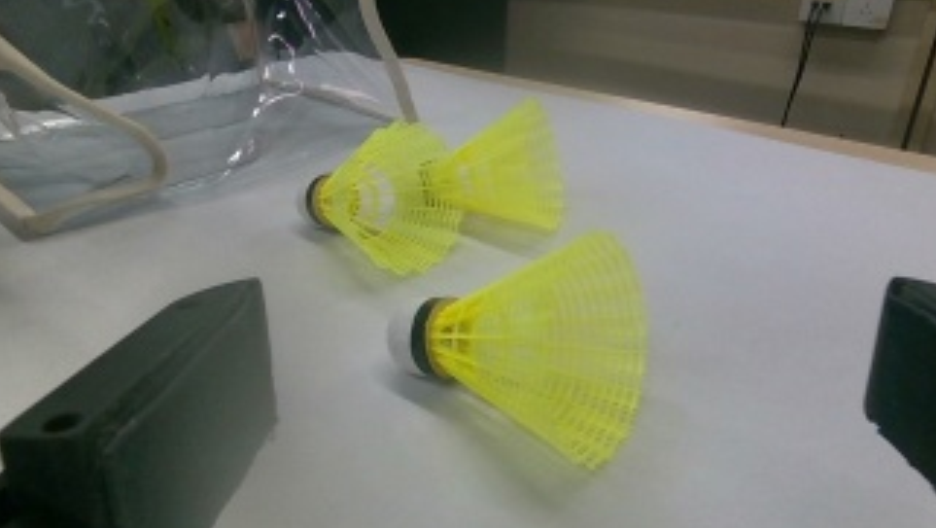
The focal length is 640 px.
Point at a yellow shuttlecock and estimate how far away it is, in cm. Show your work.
Location: (575, 386)
Endpoints: (500, 280), (574, 461)
Span in the image = √((574 − 500)² + (461 − 280)²) = 196 px
Real span ≈ 5.7 cm
Depth = focal length × real span ÷ span in the image = 640 × 5.7 ÷ 196 = 18.6 cm
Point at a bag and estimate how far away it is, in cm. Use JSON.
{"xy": [48, 7], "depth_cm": 33.6}
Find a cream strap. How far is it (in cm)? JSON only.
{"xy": [51, 217], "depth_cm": 30.8}
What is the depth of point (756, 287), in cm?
26.4
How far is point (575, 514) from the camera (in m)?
0.17
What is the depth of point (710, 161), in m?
0.39
